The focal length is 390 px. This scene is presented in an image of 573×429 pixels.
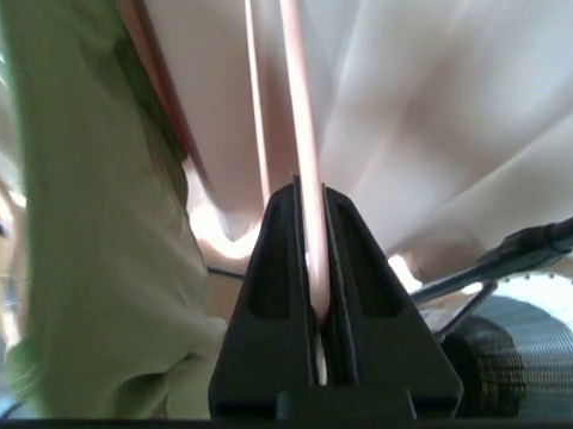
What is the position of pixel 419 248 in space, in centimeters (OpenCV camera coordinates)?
(30.1, 7.8, 88.9)

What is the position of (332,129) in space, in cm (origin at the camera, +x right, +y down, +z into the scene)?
(6.2, -11.7, 53.7)

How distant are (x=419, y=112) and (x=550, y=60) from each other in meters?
0.141

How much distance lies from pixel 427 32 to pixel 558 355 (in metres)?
0.792

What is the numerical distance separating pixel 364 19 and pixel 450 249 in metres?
0.621

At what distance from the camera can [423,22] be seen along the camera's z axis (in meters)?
0.355

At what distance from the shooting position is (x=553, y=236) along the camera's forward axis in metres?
0.292

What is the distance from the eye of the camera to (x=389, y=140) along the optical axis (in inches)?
21.30

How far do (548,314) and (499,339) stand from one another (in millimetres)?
186

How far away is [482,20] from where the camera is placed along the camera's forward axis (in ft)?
1.126

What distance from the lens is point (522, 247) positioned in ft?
1.062

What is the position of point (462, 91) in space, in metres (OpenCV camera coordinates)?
(0.192, -0.135, 0.429)

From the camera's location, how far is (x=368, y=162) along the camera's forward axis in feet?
1.970

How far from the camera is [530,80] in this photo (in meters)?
0.396

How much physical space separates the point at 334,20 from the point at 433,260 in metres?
0.700

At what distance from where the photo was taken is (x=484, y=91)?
42.2 cm

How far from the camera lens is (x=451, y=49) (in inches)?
14.89

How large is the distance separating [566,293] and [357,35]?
642 millimetres
